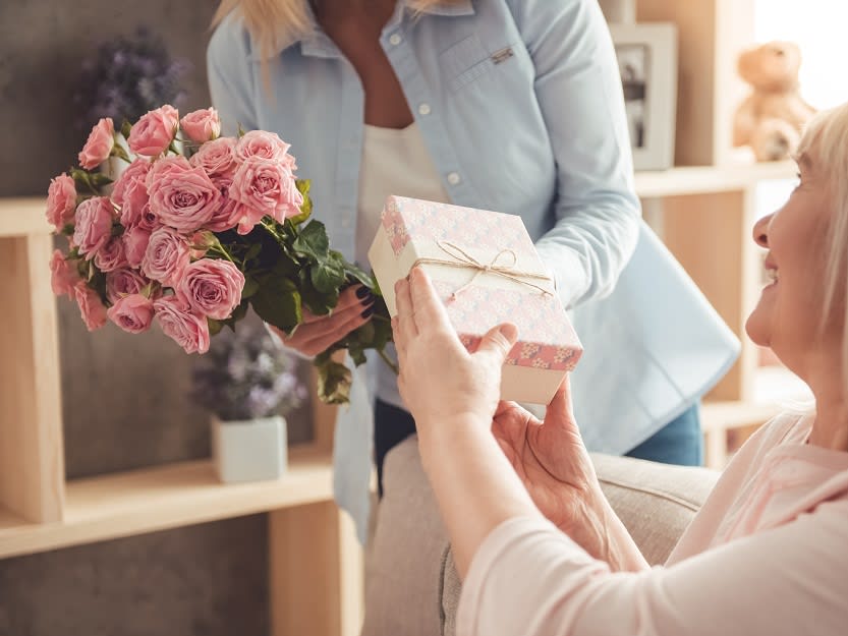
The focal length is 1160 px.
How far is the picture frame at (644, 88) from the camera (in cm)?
243.6
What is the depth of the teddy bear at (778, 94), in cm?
263.7
